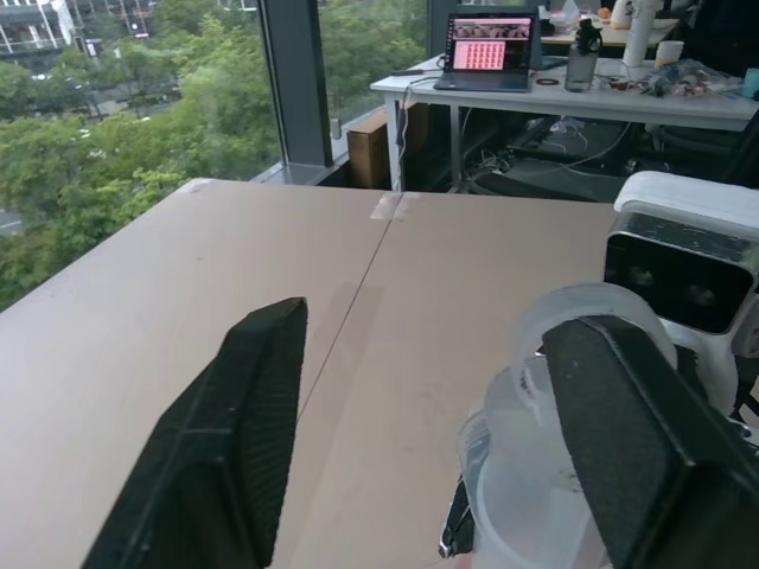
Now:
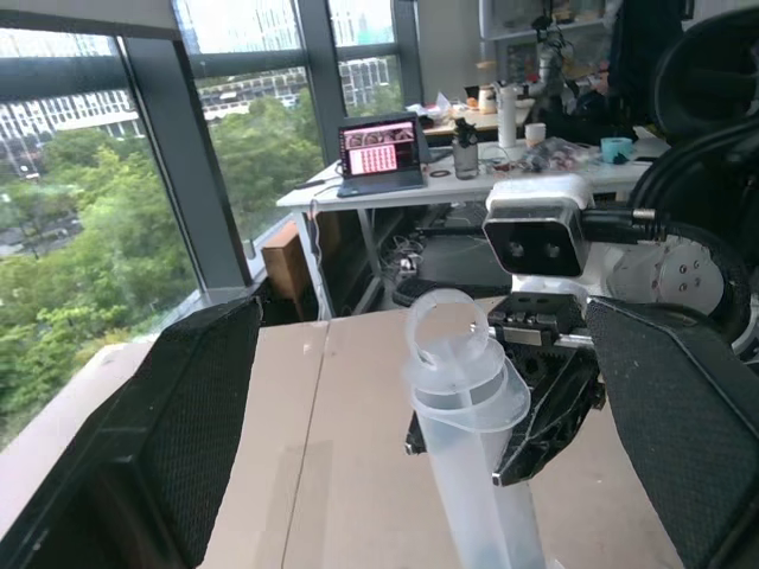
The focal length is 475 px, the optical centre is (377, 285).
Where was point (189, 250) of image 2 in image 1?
[278, 124]
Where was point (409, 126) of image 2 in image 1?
[527, 23]
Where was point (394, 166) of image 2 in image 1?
[499, 66]
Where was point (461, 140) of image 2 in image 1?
[581, 45]
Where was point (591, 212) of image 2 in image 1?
moved
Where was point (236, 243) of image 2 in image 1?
[324, 122]
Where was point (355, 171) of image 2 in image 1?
[457, 65]
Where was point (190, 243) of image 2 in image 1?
[281, 117]
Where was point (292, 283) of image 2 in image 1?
[370, 171]
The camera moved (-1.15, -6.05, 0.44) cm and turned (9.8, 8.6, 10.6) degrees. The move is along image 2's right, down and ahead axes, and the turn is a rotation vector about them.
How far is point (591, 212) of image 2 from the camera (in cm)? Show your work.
Match in image 1: it moved, so can't triangulate
Estimated depth ≈ 21.7 cm
